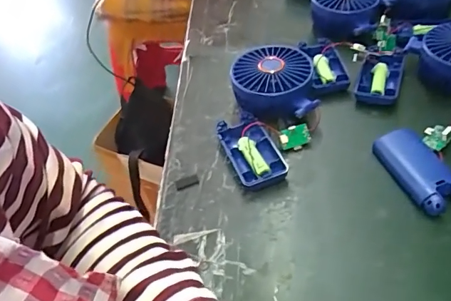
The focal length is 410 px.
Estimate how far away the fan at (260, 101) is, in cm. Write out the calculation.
Edge pixels: (284, 45), (251, 189)
Actual size ≈ 15.7 cm
Size in the image = √((284 - 251)² + (189 - 45)²) = 148 px
Distance = focal length × actual size / size in the image = 410 × 15.7 / 148 = 43.5 cm
